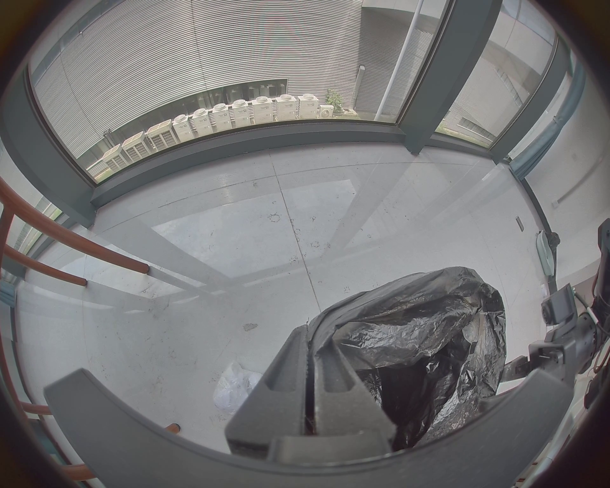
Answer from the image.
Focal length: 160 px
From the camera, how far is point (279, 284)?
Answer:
Along the camera's viewing axis, point (279, 284) is 37 centimeters out.
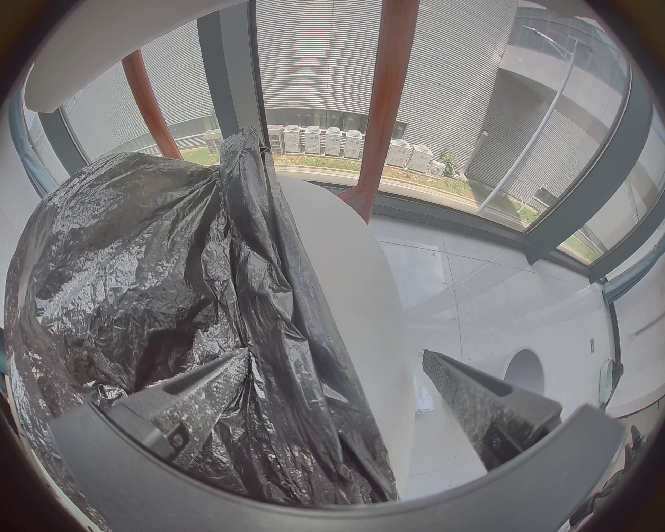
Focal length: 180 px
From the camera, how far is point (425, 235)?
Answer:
Along the camera's viewing axis, point (425, 235) is 70 centimeters out.
